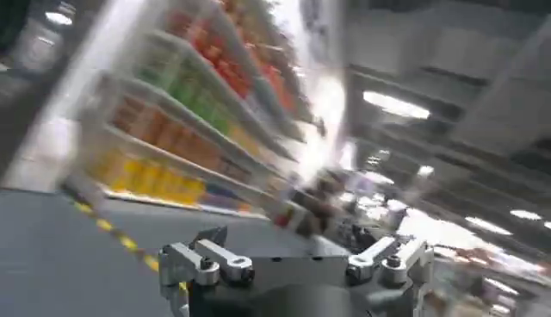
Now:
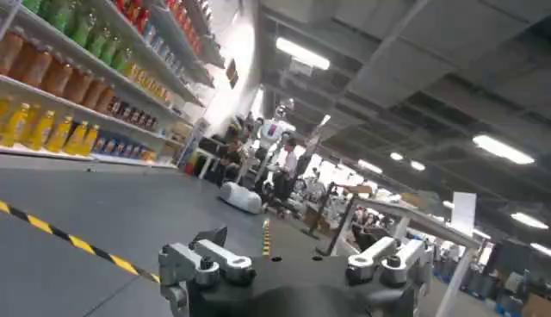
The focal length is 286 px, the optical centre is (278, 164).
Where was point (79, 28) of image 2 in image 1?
[197, 102]
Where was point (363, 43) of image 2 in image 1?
[465, 88]
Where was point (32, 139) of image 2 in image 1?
[154, 190]
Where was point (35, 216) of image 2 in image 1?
[149, 257]
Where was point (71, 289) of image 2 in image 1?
out of view
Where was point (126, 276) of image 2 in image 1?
out of view
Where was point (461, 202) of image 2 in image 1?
out of view
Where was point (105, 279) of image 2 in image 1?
out of view
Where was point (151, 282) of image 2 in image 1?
out of view
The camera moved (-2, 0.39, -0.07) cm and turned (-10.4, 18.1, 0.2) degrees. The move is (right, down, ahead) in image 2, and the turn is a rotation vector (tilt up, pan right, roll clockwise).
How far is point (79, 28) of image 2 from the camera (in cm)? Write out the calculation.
Same point in image 1: (197, 102)
Lens distortion: small
With the camera's turn undone = (197, 102) rotated by (10.4, -18.1, -0.2) degrees = (75, 29)
Shift in x = 75 - 79 = -4 px, too small to triangulate
Depth ≈ 159.9 cm
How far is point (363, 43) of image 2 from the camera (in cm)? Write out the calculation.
Same point in image 1: (465, 88)
Lens distortion: small
With the camera's turn undone = (465, 88) rotated by (10.4, -18.1, -0.2) degrees = (362, 43)
Shift in x = 362 - 363 = -1 px, too small to triangulate
Depth ≈ 583.8 cm
